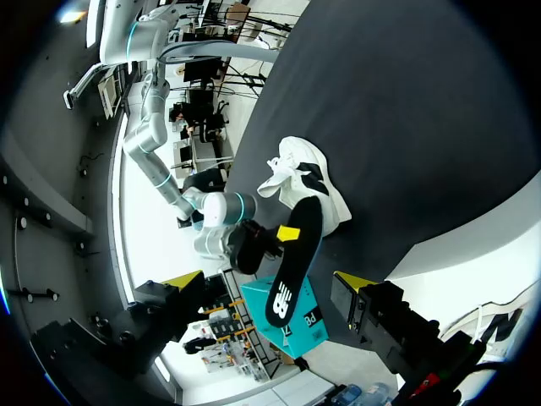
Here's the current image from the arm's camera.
distance from camera to the point at x=368, y=156?
Options: 0.07 m | 0.04 m | 0.31 m | 0.15 m
=> 0.31 m
quick q: the point at x=415, y=166 under 0.14 m from the cam?
Options: No | Yes
=> No
Depth to the point at x=245, y=244, please.
Options: 0.17 m | 0.25 m | 0.53 m | 0.37 m
=> 0.37 m
What depth would a depth sensor at the camera report for the point at x=236, y=121?
Options: 4.27 m | 2.91 m
=> 2.91 m
Range to the point at x=208, y=126?
Options: 3.46 m | 5.03 m
=> 3.46 m
How far is the point at x=248, y=337 from where the picture was taken?
Options: 2.41 m | 1.16 m
=> 2.41 m
So how far away from us is the point at x=231, y=279 in this picture?
Options: 3.12 m | 5.30 m
=> 3.12 m
